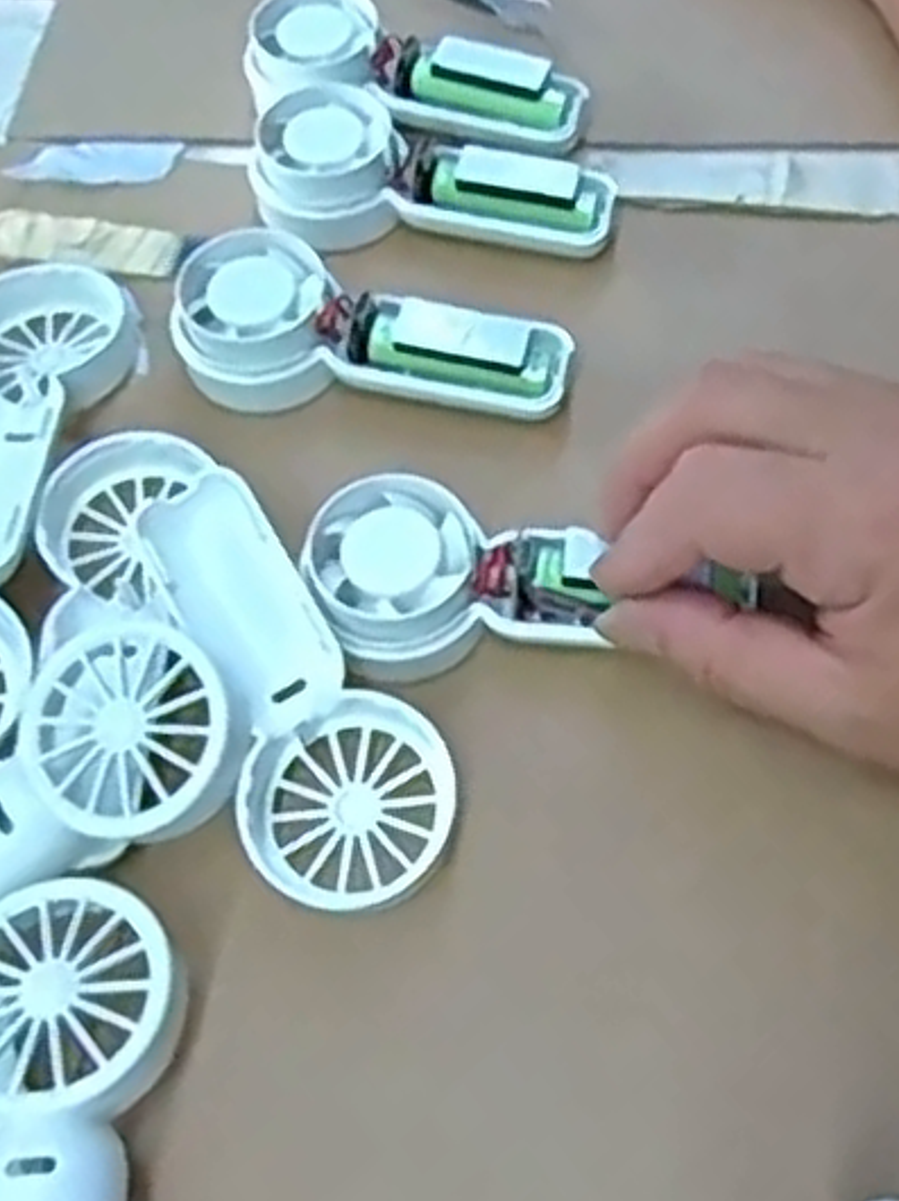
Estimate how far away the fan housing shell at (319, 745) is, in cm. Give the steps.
Opposite edges: (191, 483), (399, 901)
Actual span ≈ 11.0 cm
Span in the image = sqrt((399 - 191)^2 + (901 - 483)^2) = 467 px
Focal length ≈ 1400 px
Depth = focal length * actual span / span in the image = 1400 * 11.0 / 467 = 33.0 cm
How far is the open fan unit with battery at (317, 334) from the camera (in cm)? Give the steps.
Opposite edges: (171, 303), (569, 382)
Actual span ≈ 11.3 cm
Span in the image = sqrt((569 - 171)^2 + (382 - 303)^2) = 406 px
Depth = focal length * actual span / span in the image = 1400 * 11.3 / 406 = 39.0 cm
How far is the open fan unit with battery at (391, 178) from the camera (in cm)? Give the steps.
Opposite edges: (255, 124), (608, 245)
Actual span ≈ 11.3 cm
Span in the image = sqrt((608 - 255)^2 + (245 - 124)^2) = 373 px
Depth = focal length * actual span / span in the image = 1400 * 11.3 / 373 = 42.4 cm
